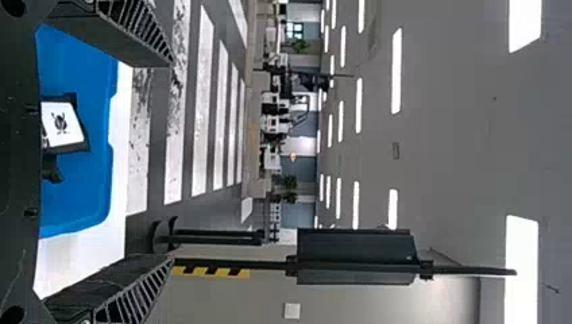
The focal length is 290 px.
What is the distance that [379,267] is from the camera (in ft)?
5.310

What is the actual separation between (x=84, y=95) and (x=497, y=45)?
8.939 feet

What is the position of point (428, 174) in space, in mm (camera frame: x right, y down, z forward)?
(1578, 161, 3243)

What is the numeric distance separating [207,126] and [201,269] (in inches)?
76.68

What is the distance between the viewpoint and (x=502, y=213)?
211.4 cm

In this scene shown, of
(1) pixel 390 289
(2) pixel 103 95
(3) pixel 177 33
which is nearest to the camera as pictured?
(2) pixel 103 95

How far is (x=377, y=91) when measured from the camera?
5217 millimetres

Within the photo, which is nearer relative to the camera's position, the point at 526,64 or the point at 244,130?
the point at 526,64

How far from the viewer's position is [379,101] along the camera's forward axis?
5.028m

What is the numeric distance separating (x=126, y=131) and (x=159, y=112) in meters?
1.948

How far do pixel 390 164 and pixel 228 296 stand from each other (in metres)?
3.091

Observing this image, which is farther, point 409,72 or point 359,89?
point 359,89

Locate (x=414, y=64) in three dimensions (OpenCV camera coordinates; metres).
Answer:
(1.614, -1.214, 3.661)

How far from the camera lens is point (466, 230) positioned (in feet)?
8.335

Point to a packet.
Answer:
[64, 124]

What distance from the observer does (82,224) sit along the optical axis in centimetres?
40.9

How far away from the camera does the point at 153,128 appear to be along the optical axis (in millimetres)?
2296

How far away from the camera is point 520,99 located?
1.974 m
